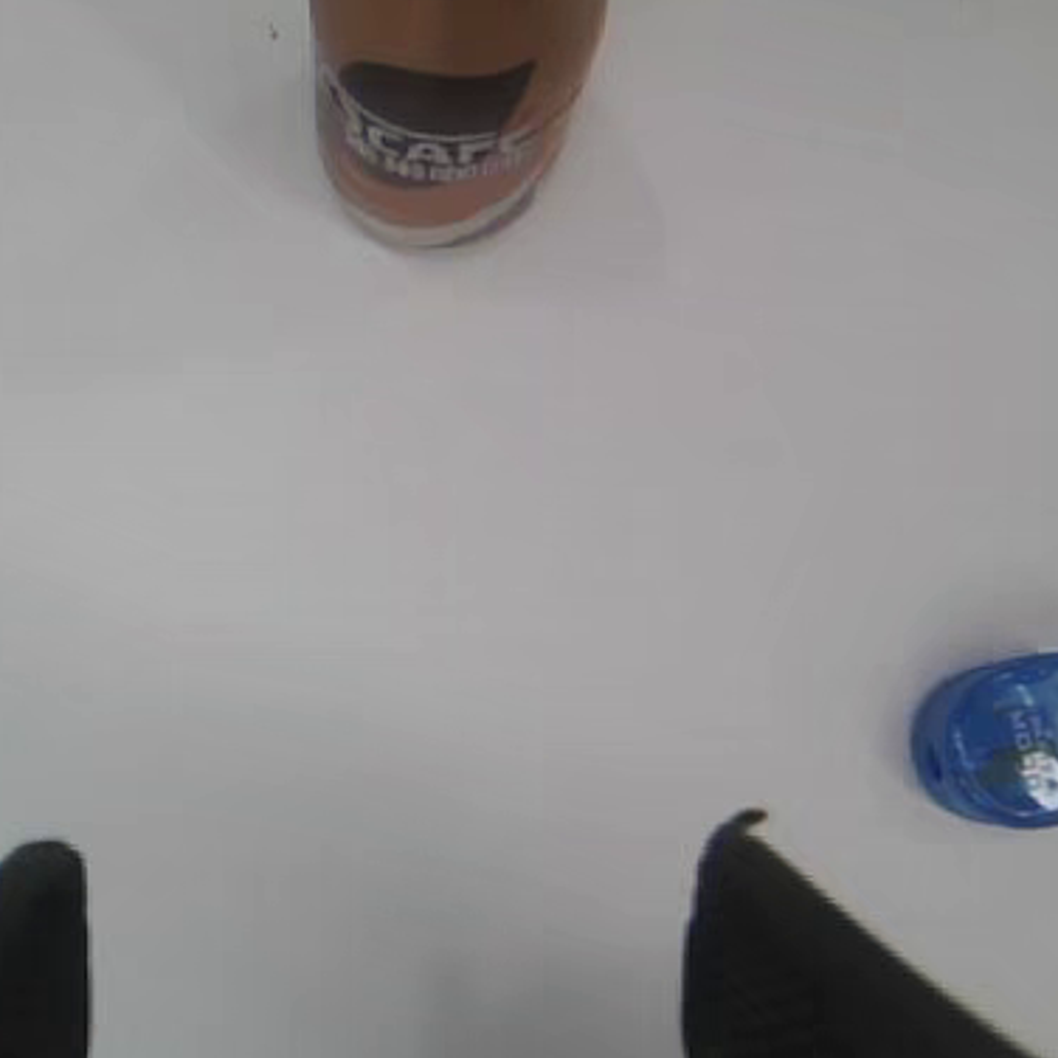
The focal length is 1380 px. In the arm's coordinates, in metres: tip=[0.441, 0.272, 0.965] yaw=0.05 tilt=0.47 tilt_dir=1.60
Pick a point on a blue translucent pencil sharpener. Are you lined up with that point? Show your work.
Blue translucent pencil sharpener: pixel (1017, 747)
Spot straight below the gripper: (372, 794)
Gap right in the picture ≈ 0.140 m
Gap up in the picture ≈ 0.012 m
Picture right, in the arm's axes = (cos(yaw), sin(yaw)) = (cos(0.05), sin(0.05)) = (0.999, 0.050)
Picture up, in the arm's axes = (-sin(yaw), cos(yaw)) = (-0.050, 0.999)
Move = gap right · picture right + gap up · picture up = 0.140 · (0.999, 0.050) + 0.012 · (-0.050, 0.999) = (0.139, 0.019) m
Target = tip + move = (0.441, 0.272) + (0.139, 0.019) = (0.580, 0.291) m
Length of the move = √(0.139² + 0.019²) = 0.140 m
Lined up (within 0.02 m)? 0.140 ≥ 0.02, so no
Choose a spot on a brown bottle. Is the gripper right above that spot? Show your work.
Brown bottle: pixel (454, 49)
Spot straight below the gripper: (372, 794)
Gap right in the picture ≈ 0.013 m
Gap up in the picture ≈ 0.134 m
Picture right, in the arm's axes = (cos(yaw), sin(yaw)) = (cos(0.05), sin(0.05)) = (0.999, 0.050)
Picture up, in the arm's axes = (-sin(yaw), cos(yaw)) = (-0.050, 0.999)
Move = gap right · picture right + gap up · picture up = 0.013 · (0.999, 0.050) + 0.134 · (-0.050, 0.999) = (0.006, 0.135) m
Target = tip + move = (0.441, 0.272) + (0.006, 0.135) = (0.447, 0.407) m
Length of the move = √(0.006² + 0.135²) = 0.135 m
Lined up (within 0.02 m)? 0.135 ≥ 0.02, so no
